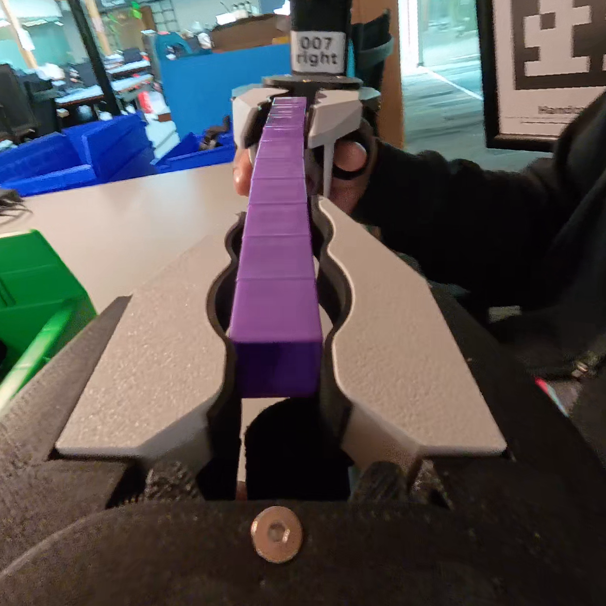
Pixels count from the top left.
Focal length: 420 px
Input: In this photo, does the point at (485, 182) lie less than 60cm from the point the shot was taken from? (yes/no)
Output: yes
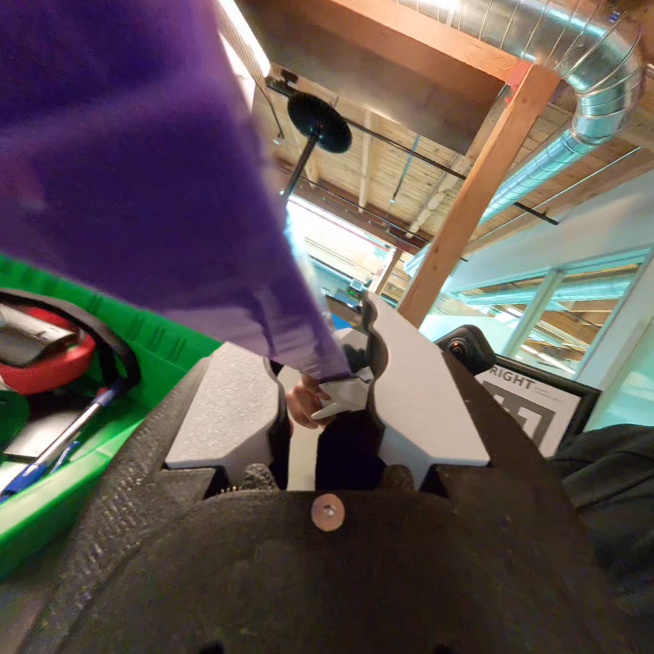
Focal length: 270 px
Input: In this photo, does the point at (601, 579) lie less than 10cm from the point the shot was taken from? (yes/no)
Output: yes
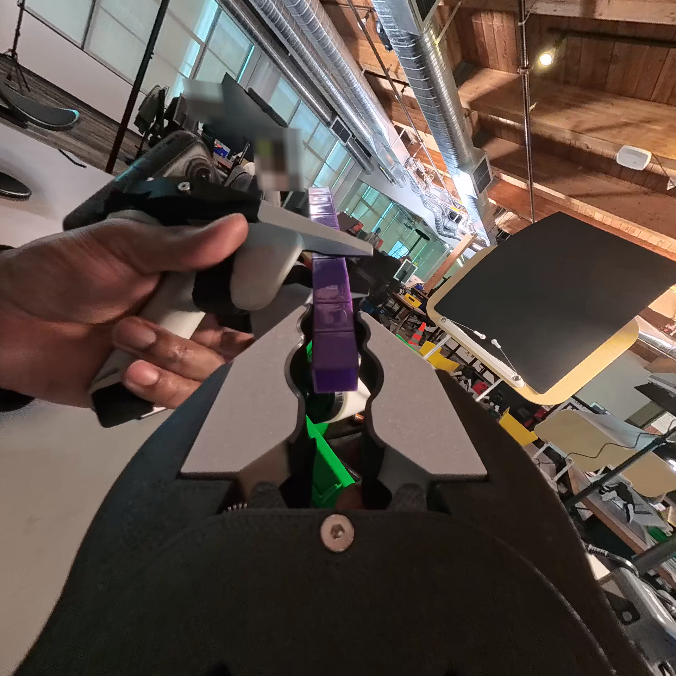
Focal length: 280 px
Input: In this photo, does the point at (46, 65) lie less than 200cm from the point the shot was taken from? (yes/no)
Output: no
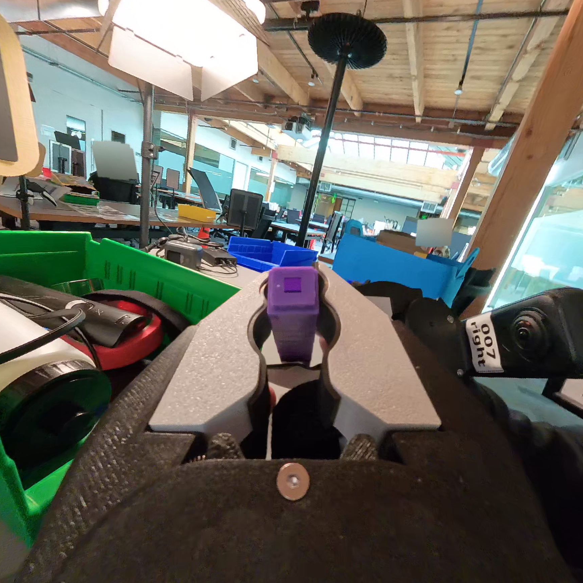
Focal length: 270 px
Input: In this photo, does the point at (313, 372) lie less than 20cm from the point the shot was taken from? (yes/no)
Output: yes
